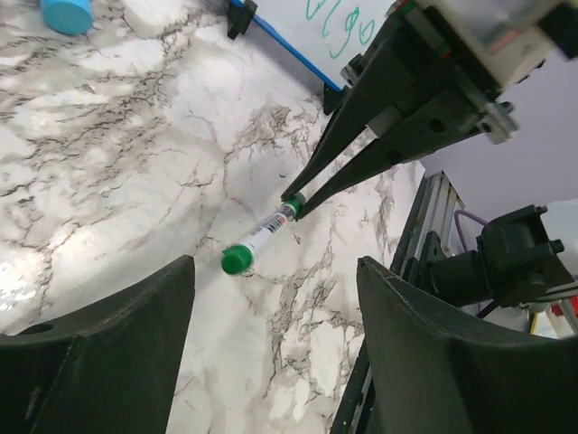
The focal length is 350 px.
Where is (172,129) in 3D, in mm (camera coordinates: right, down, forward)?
(-83, -64, 247)

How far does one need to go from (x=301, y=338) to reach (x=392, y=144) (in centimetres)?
15.6

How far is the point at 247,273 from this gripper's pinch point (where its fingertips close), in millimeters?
102

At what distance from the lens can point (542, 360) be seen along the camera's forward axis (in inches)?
1.78

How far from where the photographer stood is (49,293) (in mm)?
158

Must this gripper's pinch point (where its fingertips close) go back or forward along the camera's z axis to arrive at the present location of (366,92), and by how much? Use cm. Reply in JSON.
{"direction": "forward", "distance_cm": 2.3}

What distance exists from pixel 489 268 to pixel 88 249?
1.266ft

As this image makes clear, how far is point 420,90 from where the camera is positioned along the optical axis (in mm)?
163

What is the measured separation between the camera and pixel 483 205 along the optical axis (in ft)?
2.241

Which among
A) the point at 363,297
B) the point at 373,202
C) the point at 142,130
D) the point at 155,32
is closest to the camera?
the point at 363,297

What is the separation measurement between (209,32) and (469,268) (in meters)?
0.375

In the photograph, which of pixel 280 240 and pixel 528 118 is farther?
pixel 528 118

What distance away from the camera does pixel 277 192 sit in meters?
0.306

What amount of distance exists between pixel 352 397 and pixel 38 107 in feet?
0.938

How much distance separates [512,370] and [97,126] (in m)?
0.228

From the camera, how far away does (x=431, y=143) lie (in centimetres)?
16.7

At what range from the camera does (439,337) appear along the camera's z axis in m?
0.071

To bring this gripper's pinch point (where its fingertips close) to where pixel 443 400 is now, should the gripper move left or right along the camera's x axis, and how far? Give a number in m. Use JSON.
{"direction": "right", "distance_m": 0.036}

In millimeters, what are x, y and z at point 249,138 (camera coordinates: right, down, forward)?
(-36, -71, 307)

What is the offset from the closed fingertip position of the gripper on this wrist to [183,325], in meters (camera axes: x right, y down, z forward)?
(-0.035, 0.021, -0.013)

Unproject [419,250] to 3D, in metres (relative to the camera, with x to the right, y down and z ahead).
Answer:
(0.177, 0.040, 0.489)

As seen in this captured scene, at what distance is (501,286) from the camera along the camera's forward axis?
379 mm

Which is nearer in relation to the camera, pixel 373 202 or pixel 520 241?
pixel 520 241

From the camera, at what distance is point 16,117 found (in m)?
0.176

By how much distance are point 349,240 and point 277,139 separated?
0.123 metres

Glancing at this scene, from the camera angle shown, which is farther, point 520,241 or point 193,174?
point 520,241

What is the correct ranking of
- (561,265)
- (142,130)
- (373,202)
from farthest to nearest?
(373,202) → (561,265) → (142,130)
